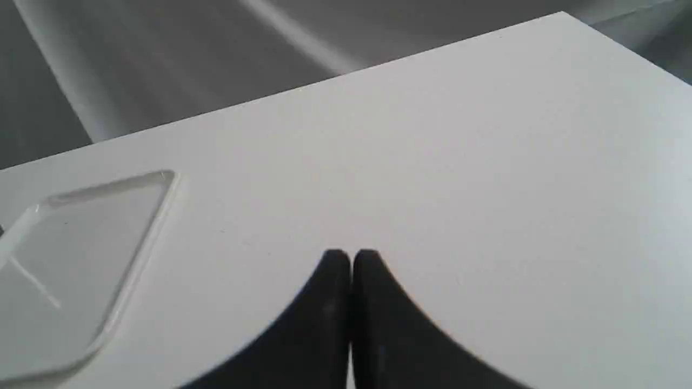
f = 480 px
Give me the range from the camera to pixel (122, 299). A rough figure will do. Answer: About 0.40 m
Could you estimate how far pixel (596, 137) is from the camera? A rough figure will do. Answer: About 0.45 m
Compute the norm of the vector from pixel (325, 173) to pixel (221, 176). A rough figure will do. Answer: About 0.12 m
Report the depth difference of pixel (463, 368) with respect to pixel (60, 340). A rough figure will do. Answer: About -0.31 m
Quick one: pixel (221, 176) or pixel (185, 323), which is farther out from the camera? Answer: Pixel (221, 176)
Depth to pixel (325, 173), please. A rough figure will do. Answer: About 0.49 m
